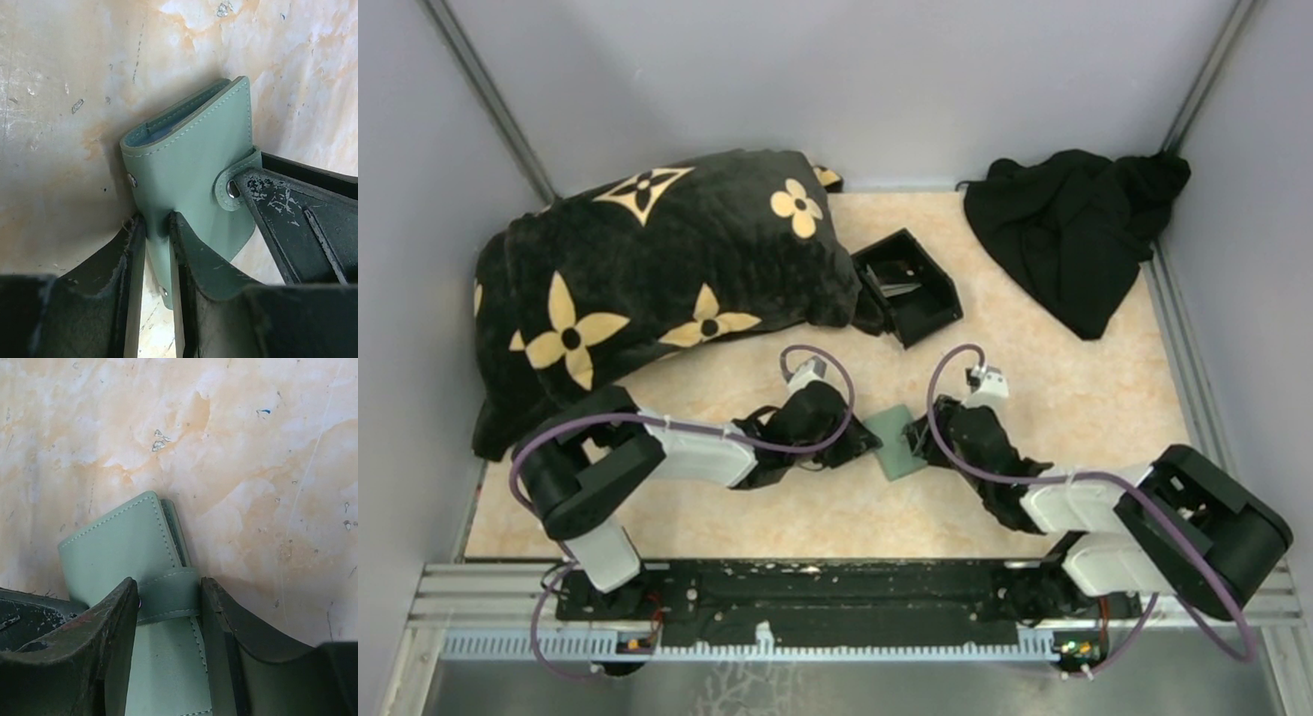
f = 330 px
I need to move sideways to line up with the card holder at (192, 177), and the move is 1.7 cm right.
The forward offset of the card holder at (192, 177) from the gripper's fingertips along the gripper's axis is 1.3 cm.
